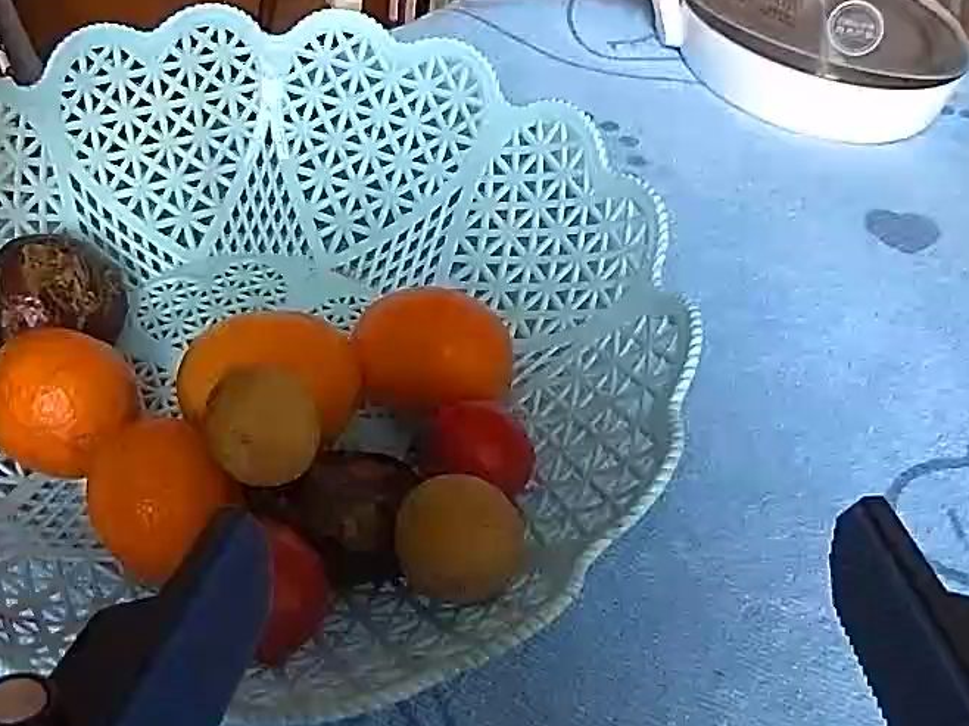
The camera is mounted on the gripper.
Camera distance of the brown round fruit at pixel (457,527)? [millimeters] Leave out the unit.
170
Find the true width of the brown round fruit at pixel (457,527). [millimeters] Leave out the unit.
25
how far is the brown round fruit at pixel (457,527) from the pale turquoise lattice basket at pixel (326,162) in real life
[millimeters] Leave out the unit.
147
